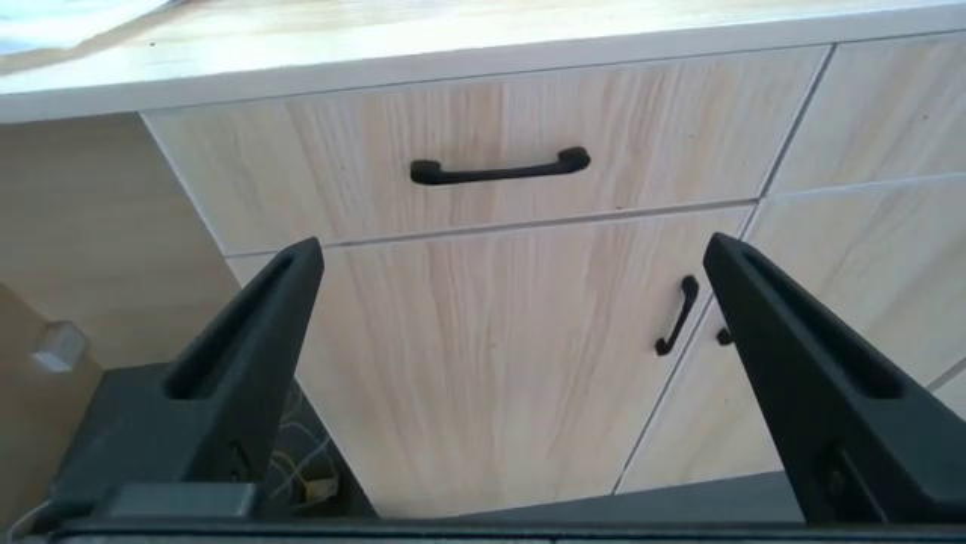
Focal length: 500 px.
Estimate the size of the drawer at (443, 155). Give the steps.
True span ≈ 46.4 cm
Endpoints: (184, 184), (792, 118)
Apparent span = √((792 - 184)² + (184 - 118)²) = 612 px
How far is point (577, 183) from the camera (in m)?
0.406
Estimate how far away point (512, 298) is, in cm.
52.4
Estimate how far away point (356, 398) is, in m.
0.625
